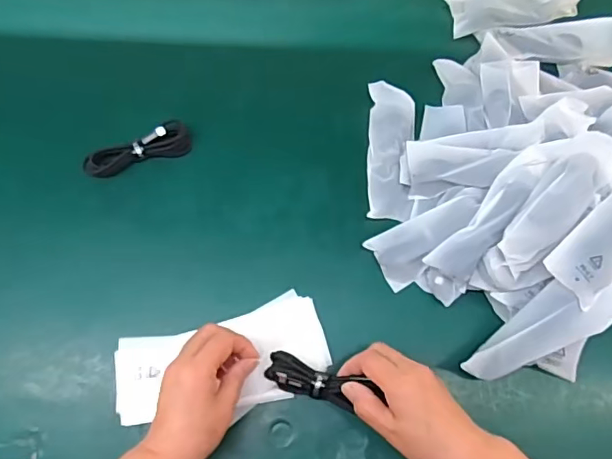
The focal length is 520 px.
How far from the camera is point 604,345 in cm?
52.0

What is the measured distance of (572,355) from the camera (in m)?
0.495

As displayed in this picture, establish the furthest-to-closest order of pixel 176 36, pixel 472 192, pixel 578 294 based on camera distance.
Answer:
pixel 176 36
pixel 472 192
pixel 578 294

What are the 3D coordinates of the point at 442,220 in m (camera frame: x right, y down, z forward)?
(0.134, -0.008, 0.512)

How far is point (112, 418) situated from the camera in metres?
0.496

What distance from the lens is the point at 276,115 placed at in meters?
0.584

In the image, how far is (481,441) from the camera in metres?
0.396

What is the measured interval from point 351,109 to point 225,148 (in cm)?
14.6

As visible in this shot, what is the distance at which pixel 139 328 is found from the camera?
0.535 metres

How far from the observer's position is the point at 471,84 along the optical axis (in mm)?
574

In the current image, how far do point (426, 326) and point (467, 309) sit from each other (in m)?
0.044

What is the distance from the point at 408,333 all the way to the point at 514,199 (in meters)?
0.168

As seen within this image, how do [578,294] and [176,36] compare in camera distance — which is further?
[176,36]

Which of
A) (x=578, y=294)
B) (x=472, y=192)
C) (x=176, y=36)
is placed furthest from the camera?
(x=176, y=36)

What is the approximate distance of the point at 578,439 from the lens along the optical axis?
1.654ft

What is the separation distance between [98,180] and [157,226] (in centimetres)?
8.0

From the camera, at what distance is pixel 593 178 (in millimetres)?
483

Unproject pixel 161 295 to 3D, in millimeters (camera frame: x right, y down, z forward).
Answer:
(-151, 69, 546)

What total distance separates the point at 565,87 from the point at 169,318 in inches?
19.48

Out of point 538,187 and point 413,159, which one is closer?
point 538,187

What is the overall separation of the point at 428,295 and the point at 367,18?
33.7cm

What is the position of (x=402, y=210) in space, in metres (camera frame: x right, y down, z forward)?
(0.102, -0.020, 0.553)

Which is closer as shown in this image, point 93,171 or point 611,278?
point 611,278
